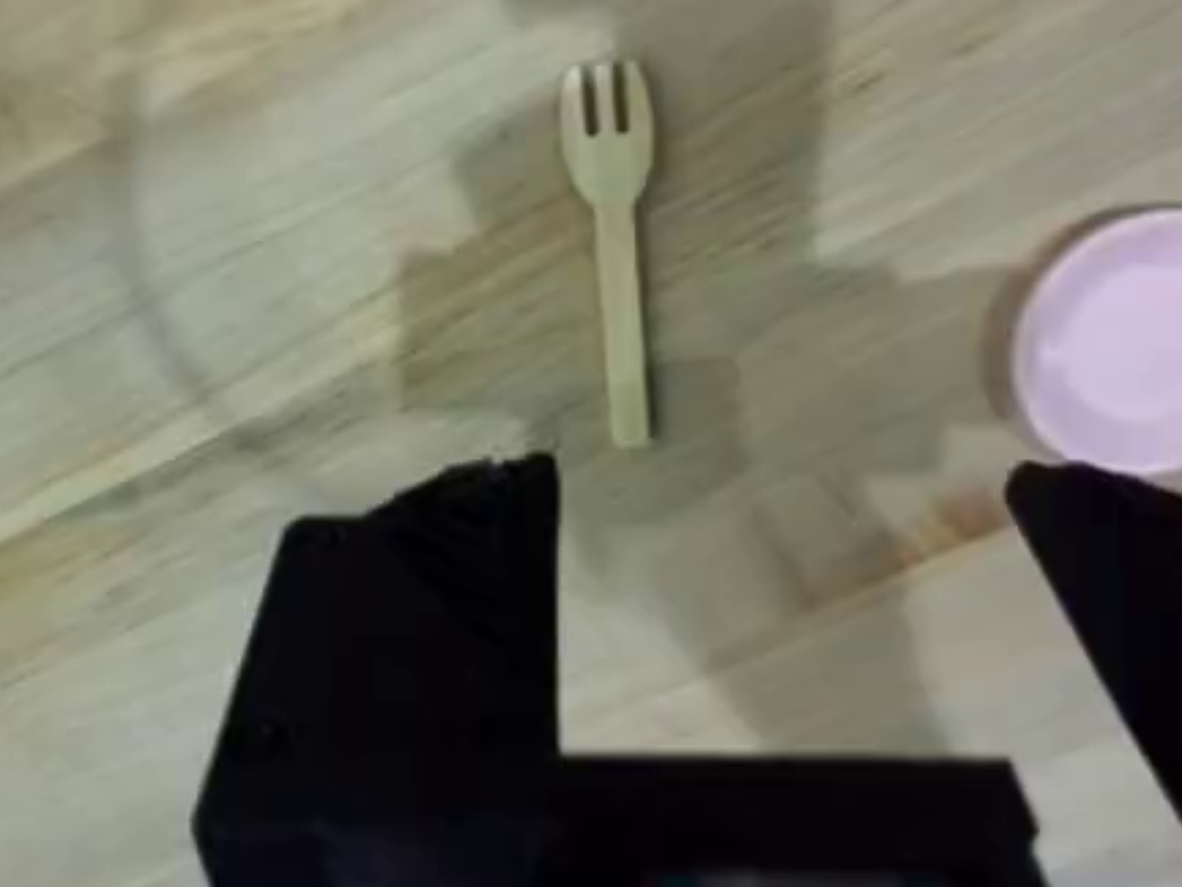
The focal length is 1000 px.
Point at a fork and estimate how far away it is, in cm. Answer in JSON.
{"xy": [616, 242], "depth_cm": 29.0}
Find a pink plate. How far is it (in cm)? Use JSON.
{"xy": [1158, 335], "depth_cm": 29.2}
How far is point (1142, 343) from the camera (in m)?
0.293
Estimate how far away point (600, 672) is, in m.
0.335
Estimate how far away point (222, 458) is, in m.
0.314
